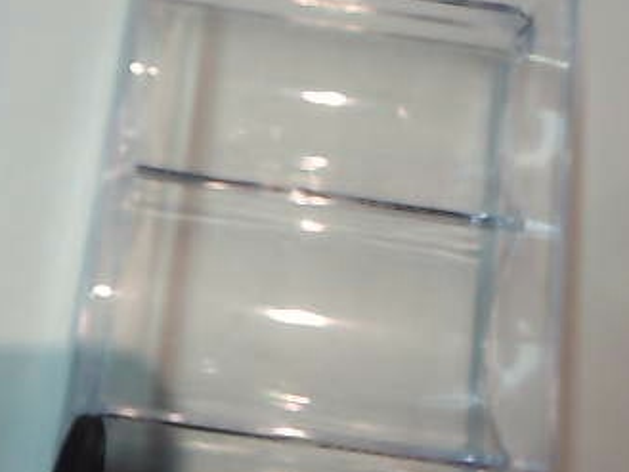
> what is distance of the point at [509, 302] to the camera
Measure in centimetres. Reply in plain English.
Relative to the camera, the point at [509, 302] sits at a depth of 16.7cm.
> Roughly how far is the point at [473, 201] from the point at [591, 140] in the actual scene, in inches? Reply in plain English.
Straight-line distance, the point at [473, 201] to the point at [591, 140]: 1.1in.
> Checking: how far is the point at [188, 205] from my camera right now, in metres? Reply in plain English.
The estimated depth of the point at [188, 205] from the camera is 0.161m.
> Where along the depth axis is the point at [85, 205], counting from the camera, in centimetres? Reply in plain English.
The point at [85, 205] appears at a camera distance of 15.8cm.
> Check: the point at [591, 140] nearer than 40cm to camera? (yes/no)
yes
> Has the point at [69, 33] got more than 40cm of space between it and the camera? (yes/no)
no
